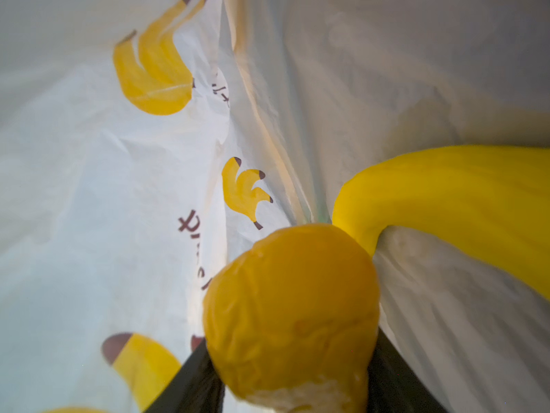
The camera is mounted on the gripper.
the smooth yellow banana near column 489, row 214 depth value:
2.6 in
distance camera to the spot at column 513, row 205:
2.4 in
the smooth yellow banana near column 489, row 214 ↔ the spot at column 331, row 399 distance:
2.7 in
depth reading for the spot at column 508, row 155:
2.5 in
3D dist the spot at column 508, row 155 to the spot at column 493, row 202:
0.6 in
